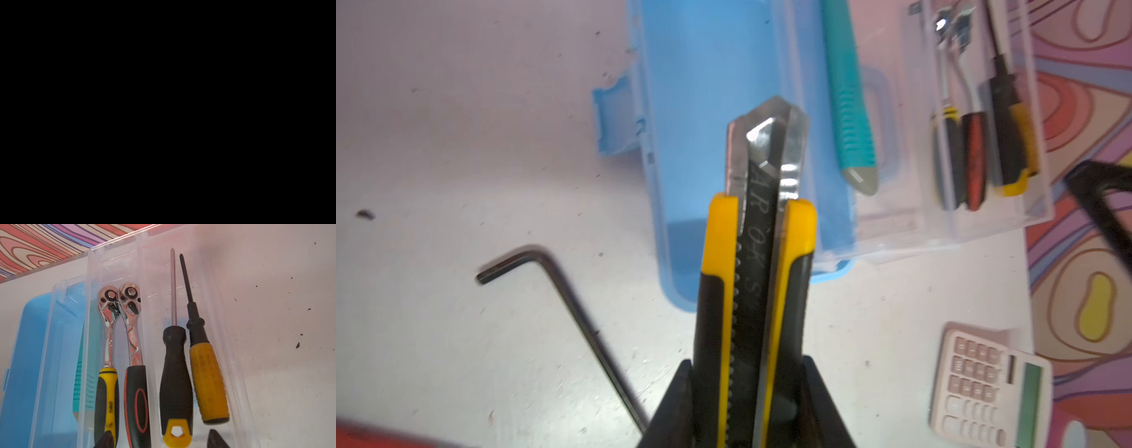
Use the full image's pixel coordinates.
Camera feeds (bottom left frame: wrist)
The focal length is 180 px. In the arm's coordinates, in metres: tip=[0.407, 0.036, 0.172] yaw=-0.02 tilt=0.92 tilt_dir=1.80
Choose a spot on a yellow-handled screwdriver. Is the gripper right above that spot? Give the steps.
Yellow-handled screwdriver: pixel (208, 381)
Going straight down, the gripper lands at: (168, 436)
Offset right in the picture ~ 0.030 m
Offset up in the picture ~ 0.033 m
Picture right, in the arm's axes = (cos(yaw), sin(yaw)) = (cos(-0.02), sin(-0.02)) = (1.000, -0.020)
Picture up, in the arm's axes = (-sin(yaw), cos(yaw)) = (0.020, 1.000)
Move = offset right * picture right + offset up * picture up = 0.030 * (1.000, -0.020) + 0.033 * (0.020, 1.000) = (0.031, 0.032) m
Goal = tip + move = (0.407, 0.036) + (0.031, 0.032) = (0.438, 0.068) m
Distance to move = sqrt(0.031**2 + 0.032**2) = 0.045 m
Lined up (within 0.02 m)? 0.045 >= 0.02, so no
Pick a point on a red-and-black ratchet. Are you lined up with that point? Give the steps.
Red-and-black ratchet: pixel (137, 408)
Going straight down, the gripper lands at: (168, 436)
Offset right in the picture ~ -0.026 m
Offset up in the picture ~ 0.017 m
Picture right, in the arm's axes = (cos(yaw), sin(yaw)) = (cos(-0.02), sin(-0.02)) = (1.000, -0.020)
Picture up, in the arm's axes = (-sin(yaw), cos(yaw)) = (0.020, 1.000)
Move = offset right * picture right + offset up * picture up = -0.026 * (1.000, -0.020) + 0.017 * (0.020, 1.000) = (-0.026, 0.018) m
Goal = tip + move = (0.407, 0.036) + (-0.026, 0.018) = (0.381, 0.054) m
Distance to move = sqrt((-0.026)**2 + 0.018**2) = 0.032 m
Lined up (within 0.02 m)? 0.032 >= 0.02, so no
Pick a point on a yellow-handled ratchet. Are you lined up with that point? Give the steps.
Yellow-handled ratchet: pixel (105, 395)
Going straight down, the gripper lands at: (168, 436)
Offset right in the picture ~ -0.055 m
Offset up in the picture ~ 0.028 m
Picture right, in the arm's axes = (cos(yaw), sin(yaw)) = (cos(-0.02), sin(-0.02)) = (1.000, -0.020)
Picture up, in the arm's axes = (-sin(yaw), cos(yaw)) = (0.020, 1.000)
Move = offset right * picture right + offset up * picture up = -0.055 * (1.000, -0.020) + 0.028 * (0.020, 1.000) = (-0.054, 0.029) m
Goal = tip + move = (0.407, 0.036) + (-0.054, 0.029) = (0.353, 0.065) m
Distance to move = sqrt((-0.054)**2 + 0.029**2) = 0.061 m
Lined up (within 0.02 m)? 0.061 >= 0.02, so no
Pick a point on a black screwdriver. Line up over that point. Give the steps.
Black screwdriver: pixel (175, 386)
Going straight down, the gripper lands at: (168, 436)
Offset right in the picture ~ 0.006 m
Offset up in the picture ~ 0.030 m
Picture right, in the arm's axes = (cos(yaw), sin(yaw)) = (cos(-0.02), sin(-0.02)) = (1.000, -0.020)
Picture up, in the arm's axes = (-sin(yaw), cos(yaw)) = (0.020, 1.000)
Move = offset right * picture right + offset up * picture up = 0.006 * (1.000, -0.020) + 0.030 * (0.020, 1.000) = (0.007, 0.030) m
Goal = tip + move = (0.407, 0.036) + (0.007, 0.030) = (0.414, 0.066) m
Distance to move = sqrt(0.007**2 + 0.030**2) = 0.031 m
Lined up already (within 0.02 m)? 0.031 >= 0.02, so no
